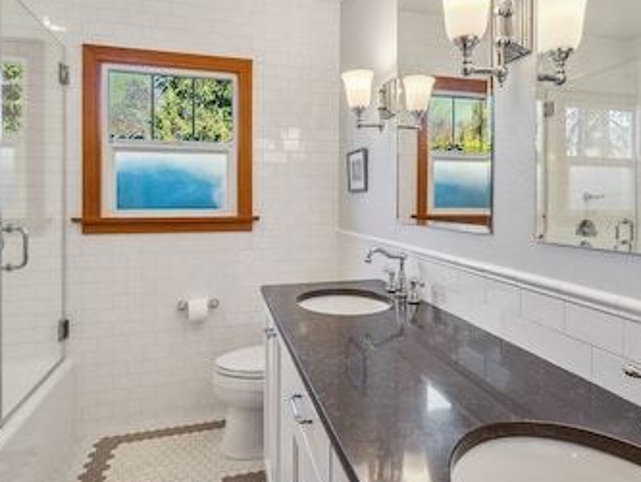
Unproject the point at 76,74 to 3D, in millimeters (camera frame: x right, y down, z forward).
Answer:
(-1241, -860, 2413)

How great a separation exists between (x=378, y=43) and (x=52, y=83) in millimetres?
1630

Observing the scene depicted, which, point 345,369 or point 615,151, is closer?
point 615,151

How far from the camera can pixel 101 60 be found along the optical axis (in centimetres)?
245

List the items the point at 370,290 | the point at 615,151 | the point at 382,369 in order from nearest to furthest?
the point at 615,151
the point at 382,369
the point at 370,290

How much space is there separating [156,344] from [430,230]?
1.66 m

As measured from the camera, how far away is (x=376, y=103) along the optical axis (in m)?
2.27

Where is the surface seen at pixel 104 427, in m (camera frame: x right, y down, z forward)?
(-1.12, 0.96, 2.58)

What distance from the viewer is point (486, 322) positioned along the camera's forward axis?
4.67 feet

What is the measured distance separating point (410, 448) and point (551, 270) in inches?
24.5

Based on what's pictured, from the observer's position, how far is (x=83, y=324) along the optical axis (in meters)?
2.54

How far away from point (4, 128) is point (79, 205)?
481mm

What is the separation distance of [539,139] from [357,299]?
3.55ft

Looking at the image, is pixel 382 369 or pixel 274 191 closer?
pixel 382 369

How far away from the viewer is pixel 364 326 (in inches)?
58.8

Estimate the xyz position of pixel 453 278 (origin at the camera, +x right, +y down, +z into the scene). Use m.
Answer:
(0.46, 0.12, 1.60)

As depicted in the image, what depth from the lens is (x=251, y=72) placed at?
2635 mm

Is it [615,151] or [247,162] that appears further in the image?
[247,162]

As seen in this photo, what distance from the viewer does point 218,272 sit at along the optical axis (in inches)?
106

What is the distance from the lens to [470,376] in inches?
42.2

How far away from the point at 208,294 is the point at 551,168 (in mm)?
2014

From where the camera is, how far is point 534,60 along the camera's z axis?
115 cm

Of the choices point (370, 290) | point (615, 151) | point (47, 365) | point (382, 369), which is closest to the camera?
point (615, 151)
